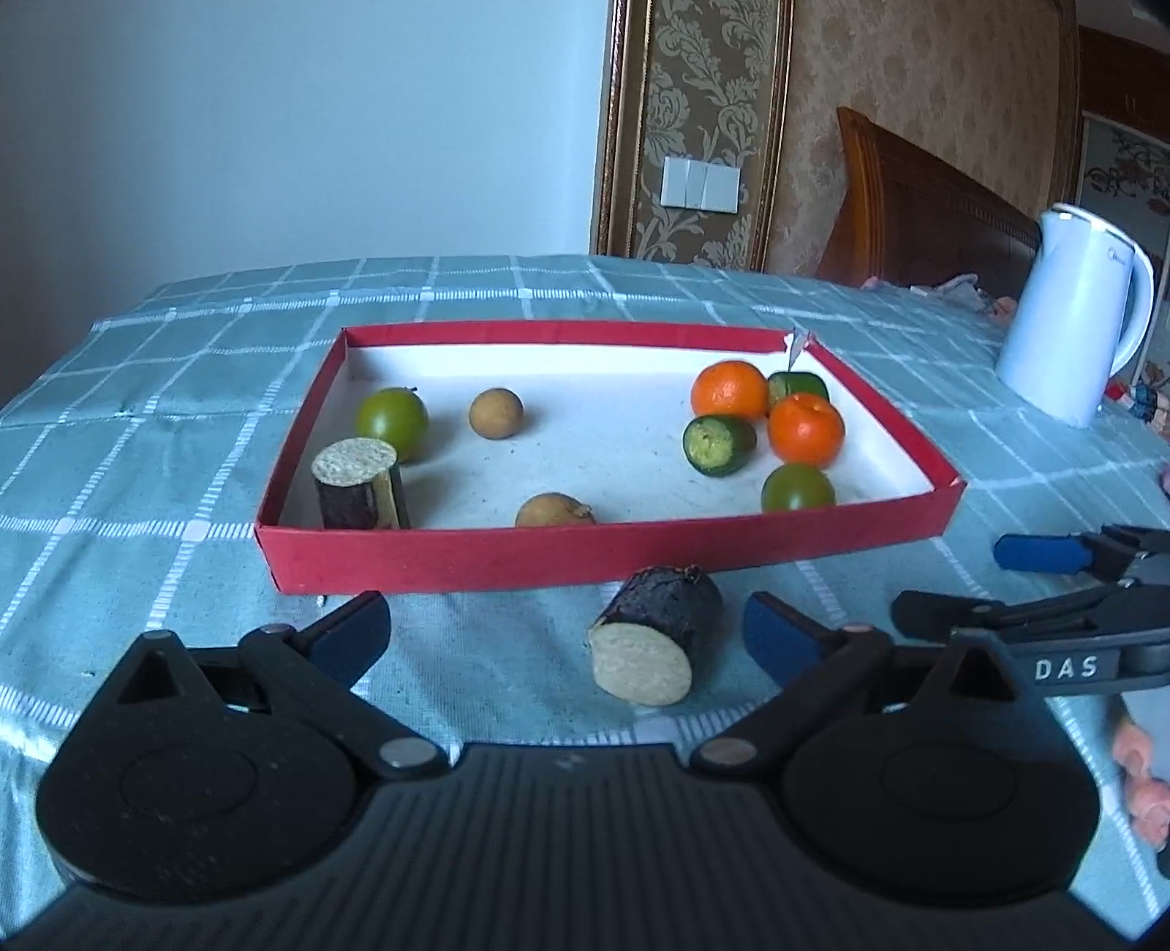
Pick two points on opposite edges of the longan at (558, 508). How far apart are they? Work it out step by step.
Real size ≈ 2.6 cm
Edges: (519, 510), (590, 508)
Size in pixels = √((590 − 519)² + (510 − 508)²) = 71 px
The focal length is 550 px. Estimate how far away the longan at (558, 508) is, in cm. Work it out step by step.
Depth = focal length × real size ÷ size in pixels = 550 × 2.6 ÷ 71 = 20.1 cm
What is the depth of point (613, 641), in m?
0.150
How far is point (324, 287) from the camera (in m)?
0.496
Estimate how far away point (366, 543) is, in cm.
16.5
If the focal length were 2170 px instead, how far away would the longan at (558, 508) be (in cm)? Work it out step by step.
Depth = focal length × real size ÷ size in pixels = 2170 × 2.6 ÷ 71 = 79.5 cm
